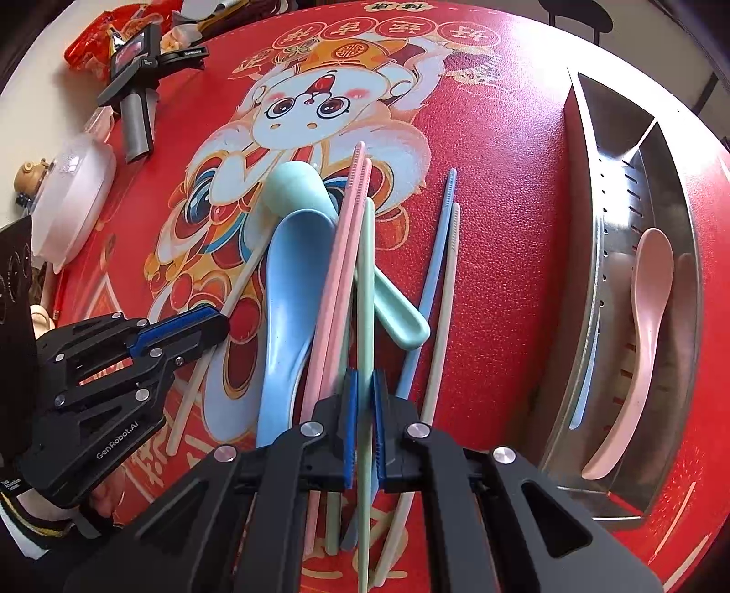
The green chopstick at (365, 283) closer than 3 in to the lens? no
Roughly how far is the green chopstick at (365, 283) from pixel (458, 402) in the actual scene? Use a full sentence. The green chopstick at (365, 283) and pixel (458, 402) are 2.9 in apart.
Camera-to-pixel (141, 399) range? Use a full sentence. In this image, the depth of pixel (141, 399) is roughly 3.3 in.
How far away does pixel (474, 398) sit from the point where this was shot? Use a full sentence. The depth of pixel (474, 398) is 4.9 in.
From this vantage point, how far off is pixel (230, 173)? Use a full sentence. Pixel (230, 173) sits 7.4 in from the camera.
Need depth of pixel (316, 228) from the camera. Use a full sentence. Looking through the camera, pixel (316, 228) is about 5.2 in away.
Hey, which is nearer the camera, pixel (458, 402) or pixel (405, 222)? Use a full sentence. When pixel (458, 402) and pixel (405, 222) are compared by distance to the camera, the closer is pixel (458, 402).
